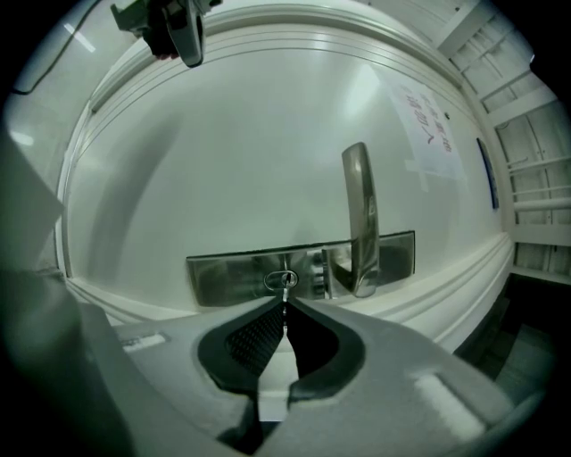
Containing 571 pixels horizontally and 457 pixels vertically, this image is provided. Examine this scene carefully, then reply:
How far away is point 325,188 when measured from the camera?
0.539 ft

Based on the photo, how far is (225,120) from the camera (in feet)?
0.540

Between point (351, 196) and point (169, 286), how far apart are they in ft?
0.902

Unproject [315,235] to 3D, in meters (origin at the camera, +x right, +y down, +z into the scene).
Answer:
(0.036, 0.010, 0.164)

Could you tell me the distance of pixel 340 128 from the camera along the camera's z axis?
0.540 ft

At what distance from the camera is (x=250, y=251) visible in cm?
16.3

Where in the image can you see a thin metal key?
(284,294)

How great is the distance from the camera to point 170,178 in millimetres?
164

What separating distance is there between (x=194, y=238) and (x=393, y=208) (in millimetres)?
284

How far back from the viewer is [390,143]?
16.5cm

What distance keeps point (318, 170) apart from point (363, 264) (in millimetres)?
125

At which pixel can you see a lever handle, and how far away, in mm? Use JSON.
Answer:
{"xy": [359, 215], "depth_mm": 104}

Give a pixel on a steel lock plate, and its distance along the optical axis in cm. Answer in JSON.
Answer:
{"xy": [224, 278], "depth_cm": 15.7}

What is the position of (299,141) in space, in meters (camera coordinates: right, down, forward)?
(0.018, -0.116, 0.165)

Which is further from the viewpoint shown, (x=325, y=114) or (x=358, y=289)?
(x=325, y=114)

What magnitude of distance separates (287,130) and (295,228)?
0.137 meters

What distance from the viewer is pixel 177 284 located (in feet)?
0.533

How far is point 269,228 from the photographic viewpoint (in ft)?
0.539

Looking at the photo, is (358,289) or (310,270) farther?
(310,270)
